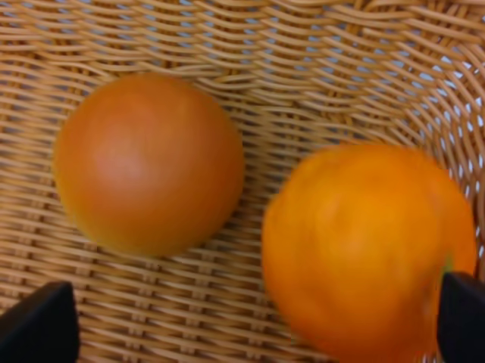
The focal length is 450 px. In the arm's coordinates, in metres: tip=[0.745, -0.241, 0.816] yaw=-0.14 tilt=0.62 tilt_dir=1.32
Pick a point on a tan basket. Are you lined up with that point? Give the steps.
Tan basket: at (227, 31)
Spot straight below the gripper: (239, 295)
Gap right in the picture ≈ -0.006 m
Gap up in the picture ≈ 0.107 m
Picture right, in the arm's axes = (cos(yaw), sin(yaw)) = (cos(-0.14), sin(-0.14)) = (0.990, -0.140)
Picture up, in the arm's axes = (-sin(yaw), cos(yaw)) = (0.140, 0.990)
Move = gap right · picture right + gap up · picture up = -0.006 · (0.990, -0.140) + 0.107 · (0.140, 0.990) = (0.009, 0.107) m
New position = tip + move = (0.745, -0.241) + (0.009, 0.107) = (0.754, -0.134) m
Length of the move = √(0.009² + 0.107²) = 0.107 m
Lined up (within 0.02 m)? 0.107 ≥ 0.02, so no
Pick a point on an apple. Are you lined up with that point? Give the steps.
Apple: at (147, 162)
Spot straight below the gripper: (239, 295)
Gap right in the picture ≈ -0.034 m
Gap up in the picture ≈ 0.045 m
Picture right, in the arm's axes = (cos(yaw), sin(yaw)) = (cos(-0.14), sin(-0.14)) = (0.990, -0.140)
Picture up, in the arm's axes = (-sin(yaw), cos(yaw)) = (0.140, 0.990)
Move = gap right · picture right + gap up · picture up = -0.034 · (0.990, -0.140) + 0.045 · (0.140, 0.990) = (-0.027, 0.049) m
New position = tip + move = (0.745, -0.241) + (-0.027, 0.049) = (0.718, -0.192) m
Length of the move = √((-0.027)² + 0.049²) = 0.056 m
Lined up (within 0.02 m)? 0.056 ≥ 0.02, so no
